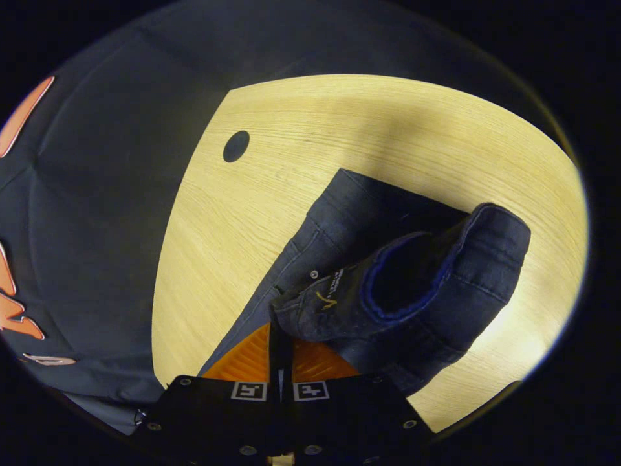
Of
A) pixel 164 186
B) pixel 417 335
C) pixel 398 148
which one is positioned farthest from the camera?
pixel 164 186

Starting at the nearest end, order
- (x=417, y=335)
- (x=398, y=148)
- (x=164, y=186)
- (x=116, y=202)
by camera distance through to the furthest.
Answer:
1. (x=417, y=335)
2. (x=398, y=148)
3. (x=116, y=202)
4. (x=164, y=186)

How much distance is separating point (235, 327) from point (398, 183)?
0.238 meters

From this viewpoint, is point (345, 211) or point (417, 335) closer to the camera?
point (417, 335)

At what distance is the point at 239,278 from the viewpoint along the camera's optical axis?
0.719 ft

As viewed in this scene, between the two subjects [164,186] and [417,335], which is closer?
[417,335]

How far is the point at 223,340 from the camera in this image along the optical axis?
221 millimetres

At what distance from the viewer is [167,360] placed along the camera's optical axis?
340 millimetres

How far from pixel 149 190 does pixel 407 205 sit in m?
0.371

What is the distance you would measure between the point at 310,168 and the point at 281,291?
13.4 cm

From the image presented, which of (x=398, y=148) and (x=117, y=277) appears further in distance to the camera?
(x=117, y=277)

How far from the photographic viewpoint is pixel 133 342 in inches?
13.95

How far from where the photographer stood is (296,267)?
0.580 feet

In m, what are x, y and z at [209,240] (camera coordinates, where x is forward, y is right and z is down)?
(0.257, -0.137, 0.011)

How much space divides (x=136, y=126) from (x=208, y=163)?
0.150 metres

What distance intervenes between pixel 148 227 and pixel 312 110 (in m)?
0.350

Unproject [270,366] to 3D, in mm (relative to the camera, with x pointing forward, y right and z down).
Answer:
(81, -16, 74)

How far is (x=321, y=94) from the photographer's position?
19.4cm

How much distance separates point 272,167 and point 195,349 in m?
0.345

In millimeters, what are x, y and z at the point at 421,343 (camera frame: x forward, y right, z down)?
(111, 83, 86)

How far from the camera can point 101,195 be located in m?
0.192

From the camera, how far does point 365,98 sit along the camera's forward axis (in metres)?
0.167

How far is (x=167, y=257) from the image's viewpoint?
329 mm
